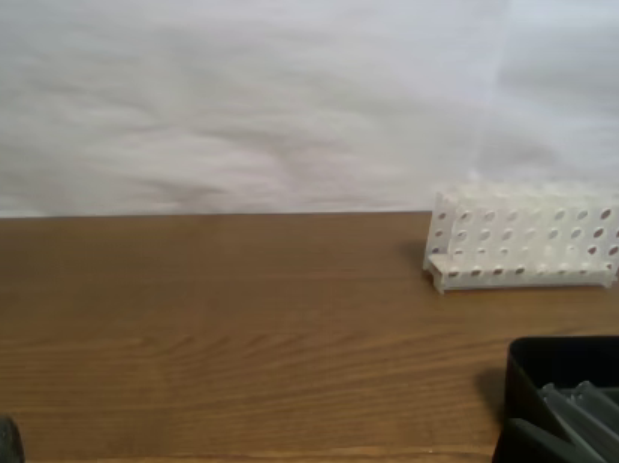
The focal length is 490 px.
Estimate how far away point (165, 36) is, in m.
0.528
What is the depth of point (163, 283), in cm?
48.5
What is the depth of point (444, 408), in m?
0.339
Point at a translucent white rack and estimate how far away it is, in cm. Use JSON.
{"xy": [515, 236], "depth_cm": 44.9}
